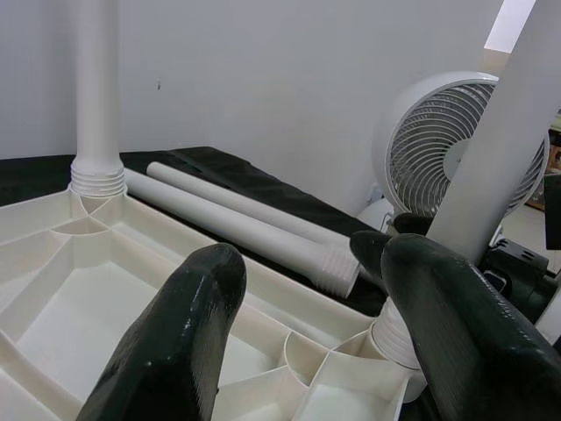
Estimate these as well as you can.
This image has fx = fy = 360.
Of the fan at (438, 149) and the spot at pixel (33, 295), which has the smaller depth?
the spot at pixel (33, 295)
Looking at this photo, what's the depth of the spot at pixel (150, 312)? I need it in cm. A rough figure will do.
7 centimetres
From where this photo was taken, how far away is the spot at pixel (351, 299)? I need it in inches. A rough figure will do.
14 inches
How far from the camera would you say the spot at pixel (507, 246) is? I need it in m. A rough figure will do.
0.23 metres
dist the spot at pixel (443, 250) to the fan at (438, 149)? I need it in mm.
521 millimetres
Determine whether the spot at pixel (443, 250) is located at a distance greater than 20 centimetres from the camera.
no
